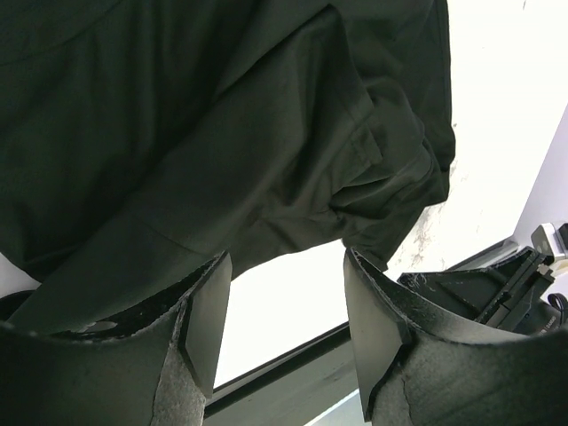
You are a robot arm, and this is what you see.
| the spot at 150,380 z distance from camera | 6.5 cm. |
| depth at the spot at 401,258 | 43.9 cm. |
| the spot at 525,215 distance from lens | 71.4 cm. |
| the spot at 175,220 camera distance | 18.0 cm. |
| depth of the spot at 441,197 | 38.7 cm. |
